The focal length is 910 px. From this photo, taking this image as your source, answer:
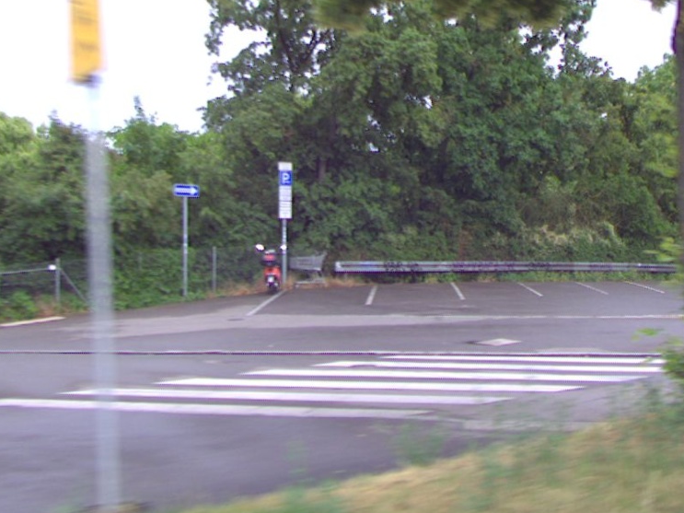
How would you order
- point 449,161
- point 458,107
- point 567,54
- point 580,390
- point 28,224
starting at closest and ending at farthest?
point 580,390 → point 28,224 → point 458,107 → point 449,161 → point 567,54

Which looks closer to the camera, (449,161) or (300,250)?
(300,250)

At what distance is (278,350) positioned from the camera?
14.8 meters

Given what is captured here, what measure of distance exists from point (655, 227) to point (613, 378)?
30520 mm

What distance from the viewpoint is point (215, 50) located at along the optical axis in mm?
31595

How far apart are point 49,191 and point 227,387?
1359 centimetres

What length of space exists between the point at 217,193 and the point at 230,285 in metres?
3.36

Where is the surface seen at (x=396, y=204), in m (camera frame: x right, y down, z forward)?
(1.92, -1.79, 32.15)

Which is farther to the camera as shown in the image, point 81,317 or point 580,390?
point 81,317

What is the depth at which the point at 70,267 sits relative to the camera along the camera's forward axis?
80.0 ft

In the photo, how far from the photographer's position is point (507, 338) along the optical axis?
1559 cm

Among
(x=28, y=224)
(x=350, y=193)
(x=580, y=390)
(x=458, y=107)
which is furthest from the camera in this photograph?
(x=458, y=107)

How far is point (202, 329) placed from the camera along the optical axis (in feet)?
58.0

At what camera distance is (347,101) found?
88.8 ft

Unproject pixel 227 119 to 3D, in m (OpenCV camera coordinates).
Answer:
(-3.62, -4.21, 29.12)

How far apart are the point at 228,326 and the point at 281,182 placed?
924cm

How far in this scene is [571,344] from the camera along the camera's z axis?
14601mm

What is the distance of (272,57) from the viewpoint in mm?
29937

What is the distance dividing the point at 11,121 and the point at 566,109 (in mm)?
59842

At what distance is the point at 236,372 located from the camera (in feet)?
40.2

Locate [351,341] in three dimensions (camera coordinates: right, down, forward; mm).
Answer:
(156, 1388, 15641)

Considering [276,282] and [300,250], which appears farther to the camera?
[300,250]

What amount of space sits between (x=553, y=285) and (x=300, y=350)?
17.0 metres
